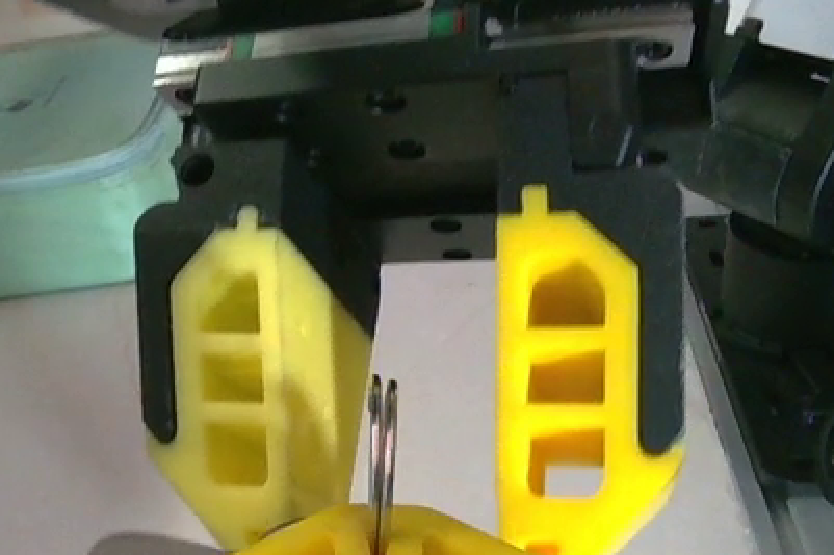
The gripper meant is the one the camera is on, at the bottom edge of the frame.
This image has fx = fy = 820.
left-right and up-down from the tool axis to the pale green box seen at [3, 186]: Left 21.9 centimeters and down 10.3 centimeters.
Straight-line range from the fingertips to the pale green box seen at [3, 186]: 44.9 centimeters.
